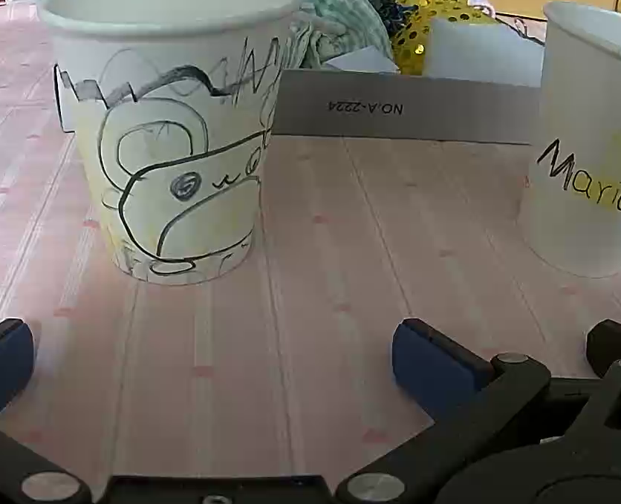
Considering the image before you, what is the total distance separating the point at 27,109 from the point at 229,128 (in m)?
0.186

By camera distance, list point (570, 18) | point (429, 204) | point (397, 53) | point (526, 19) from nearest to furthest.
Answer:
point (570, 18)
point (429, 204)
point (397, 53)
point (526, 19)

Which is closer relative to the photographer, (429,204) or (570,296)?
(570,296)

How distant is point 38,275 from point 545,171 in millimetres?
184

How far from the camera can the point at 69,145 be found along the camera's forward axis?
0.240 metres

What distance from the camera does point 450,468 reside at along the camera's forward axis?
6.9 cm

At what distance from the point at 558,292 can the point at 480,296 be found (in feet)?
0.109

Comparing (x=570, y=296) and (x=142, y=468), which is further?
(x=570, y=296)

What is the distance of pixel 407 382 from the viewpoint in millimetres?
141

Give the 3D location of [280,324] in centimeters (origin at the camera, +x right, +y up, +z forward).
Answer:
(-0.9, -2.2, 16.8)

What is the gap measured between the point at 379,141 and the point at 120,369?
6.80 inches

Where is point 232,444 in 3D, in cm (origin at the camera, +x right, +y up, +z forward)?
(-1.8, -4.8, 13.2)

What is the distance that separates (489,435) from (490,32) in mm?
273

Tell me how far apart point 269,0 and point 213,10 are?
2.2 centimetres

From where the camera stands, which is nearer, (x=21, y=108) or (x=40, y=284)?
(x=40, y=284)

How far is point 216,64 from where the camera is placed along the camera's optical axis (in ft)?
0.420

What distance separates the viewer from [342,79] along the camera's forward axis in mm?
247

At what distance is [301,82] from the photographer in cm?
24.6

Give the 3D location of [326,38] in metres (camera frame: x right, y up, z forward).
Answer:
(0.011, 0.115, 0.286)

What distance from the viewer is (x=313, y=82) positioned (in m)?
0.247

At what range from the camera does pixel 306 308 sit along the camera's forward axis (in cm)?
17.4

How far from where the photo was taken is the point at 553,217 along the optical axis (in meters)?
0.196

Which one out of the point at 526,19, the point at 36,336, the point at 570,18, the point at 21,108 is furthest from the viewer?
the point at 526,19
